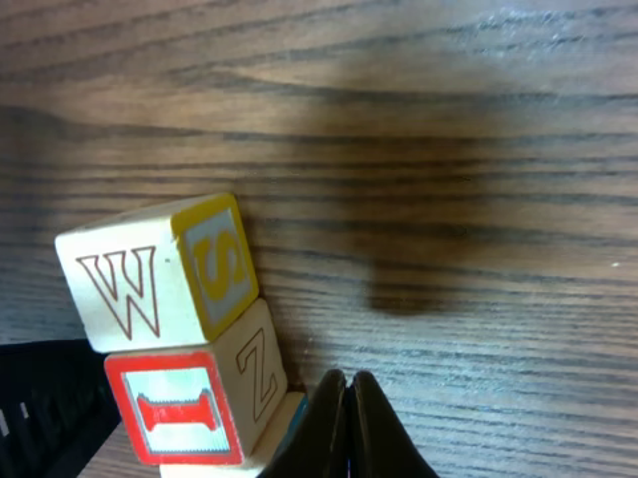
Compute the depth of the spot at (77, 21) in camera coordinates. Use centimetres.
It's about 11.5 cm away.
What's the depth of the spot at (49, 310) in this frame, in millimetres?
145 mm.
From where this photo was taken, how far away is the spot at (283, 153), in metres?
It's about 0.109 m away.
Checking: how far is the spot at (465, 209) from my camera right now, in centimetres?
Maybe 10.1 cm.
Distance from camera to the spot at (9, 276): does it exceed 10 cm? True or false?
true
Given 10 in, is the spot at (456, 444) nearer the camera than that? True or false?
true
